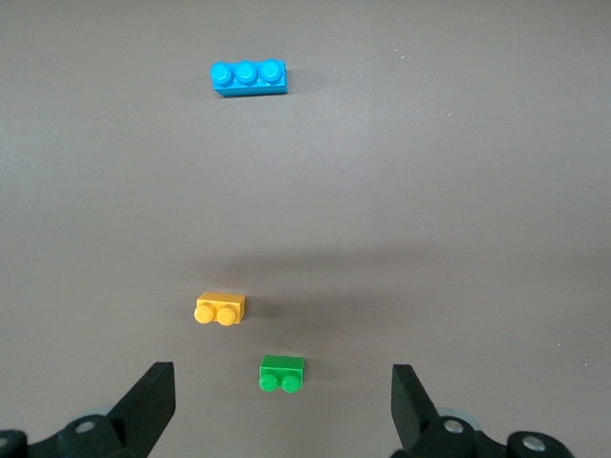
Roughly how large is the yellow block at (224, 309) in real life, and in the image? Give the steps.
Physical size ≈ 6.7 cm
Edges: (195, 306), (244, 311)
Size in pixels = √((244 - 195)² + (311 - 306)²) = 49 px
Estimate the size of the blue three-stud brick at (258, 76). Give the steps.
Physical size ≈ 9.2 cm
Edges: (212, 80), (286, 75)
Size in pixels = √((286 - 212)² + (80 - 75)²) = 74 px
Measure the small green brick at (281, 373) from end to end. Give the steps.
Physical size ≈ 6.2 cm
Edges: (259, 372), (302, 375)
Size in pixels = √((302 - 259)² + (375 - 372)²) = 43 px
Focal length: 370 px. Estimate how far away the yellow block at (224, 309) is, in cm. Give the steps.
Distance from the camera = focal length · physical size / size in pixels = 370 · 6.7 / 49 = 50.6 cm
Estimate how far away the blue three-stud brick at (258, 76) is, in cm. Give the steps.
Distance from the camera = focal length · physical size / size in pixels = 370 · 9.2 / 74 = 46.0 cm
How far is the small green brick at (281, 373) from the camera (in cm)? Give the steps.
Distance from the camera = focal length · physical size / size in pixels = 370 · 6.2 / 43 = 53.3 cm
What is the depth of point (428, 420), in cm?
11.5
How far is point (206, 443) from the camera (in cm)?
59.9
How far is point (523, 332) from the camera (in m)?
0.552
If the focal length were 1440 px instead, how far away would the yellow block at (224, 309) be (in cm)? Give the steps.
Distance from the camera = focal length · physical size / size in pixels = 1440 · 6.7 / 49 = 196.9 cm
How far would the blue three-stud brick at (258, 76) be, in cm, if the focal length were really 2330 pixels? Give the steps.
Distance from the camera = focal length · physical size / size in pixels = 2330 · 9.2 / 74 = 289.7 cm
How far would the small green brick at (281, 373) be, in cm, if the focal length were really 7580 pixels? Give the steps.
Distance from the camera = focal length · physical size / size in pixels = 7580 · 6.2 / 43 = 1092.9 cm
